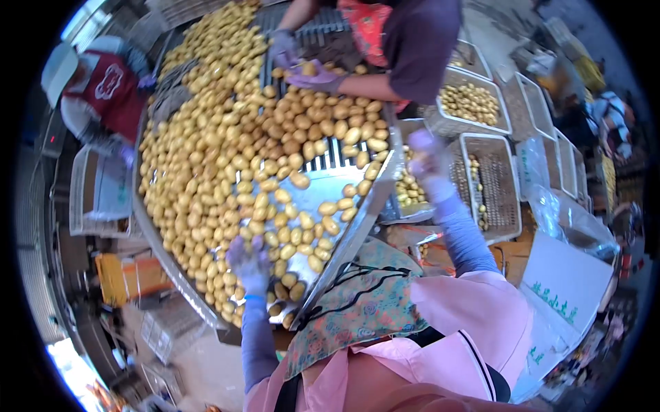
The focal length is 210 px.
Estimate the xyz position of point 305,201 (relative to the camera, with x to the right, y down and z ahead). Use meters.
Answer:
(-0.090, -0.012, 0.597)

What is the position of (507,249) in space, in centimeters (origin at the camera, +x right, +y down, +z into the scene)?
(93.6, 23.8, 86.3)

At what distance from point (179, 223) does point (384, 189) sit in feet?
2.120

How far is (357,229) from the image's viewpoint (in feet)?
1.811

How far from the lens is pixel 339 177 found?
58.9cm

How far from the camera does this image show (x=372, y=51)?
0.434 meters

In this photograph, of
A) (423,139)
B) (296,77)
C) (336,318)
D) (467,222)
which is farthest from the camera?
(296,77)

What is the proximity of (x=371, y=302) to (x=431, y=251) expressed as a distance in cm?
103.1

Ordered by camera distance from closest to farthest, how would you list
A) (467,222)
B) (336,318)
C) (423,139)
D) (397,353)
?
(397,353) → (336,318) → (423,139) → (467,222)

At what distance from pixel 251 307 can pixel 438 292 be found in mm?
428

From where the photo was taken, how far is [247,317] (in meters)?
0.445

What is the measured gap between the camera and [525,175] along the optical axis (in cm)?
112.5

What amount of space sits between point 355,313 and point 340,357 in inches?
3.67

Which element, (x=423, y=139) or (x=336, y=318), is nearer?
(x=336, y=318)

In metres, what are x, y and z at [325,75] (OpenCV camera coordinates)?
(-0.031, -0.366, 0.508)

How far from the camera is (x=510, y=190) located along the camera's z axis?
864mm

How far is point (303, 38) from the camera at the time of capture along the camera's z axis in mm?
631

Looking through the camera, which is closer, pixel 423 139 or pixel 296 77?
pixel 423 139

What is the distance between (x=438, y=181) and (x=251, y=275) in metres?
0.511

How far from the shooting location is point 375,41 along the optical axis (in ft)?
1.263

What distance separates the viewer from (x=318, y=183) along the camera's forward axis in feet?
1.958

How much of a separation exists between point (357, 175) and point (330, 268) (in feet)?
0.885

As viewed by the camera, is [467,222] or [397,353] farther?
[467,222]
